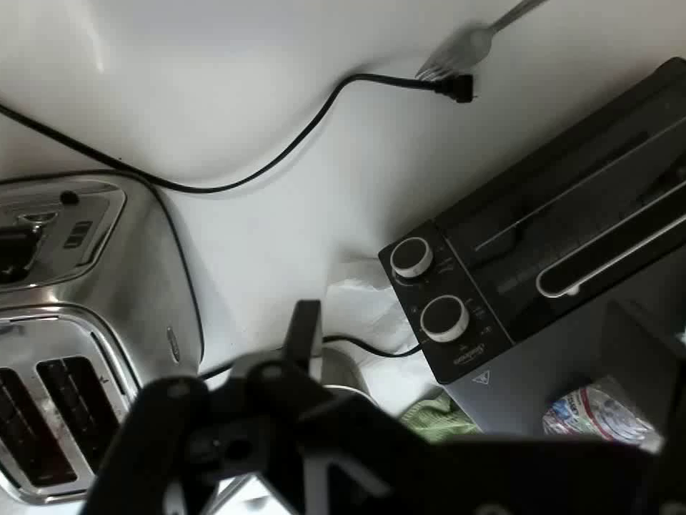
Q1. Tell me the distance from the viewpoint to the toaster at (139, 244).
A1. That's 17.2 inches.

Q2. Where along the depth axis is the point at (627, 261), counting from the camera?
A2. It's roughly 15.8 inches from the lens.

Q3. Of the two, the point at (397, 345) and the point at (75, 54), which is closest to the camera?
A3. The point at (75, 54), I think.

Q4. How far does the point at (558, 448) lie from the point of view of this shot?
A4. The point at (558, 448) sits about 3.6 inches away.

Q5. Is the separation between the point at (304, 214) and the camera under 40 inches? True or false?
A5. True.

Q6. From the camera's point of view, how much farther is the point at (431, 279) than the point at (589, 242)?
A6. That's about 2.9 inches.

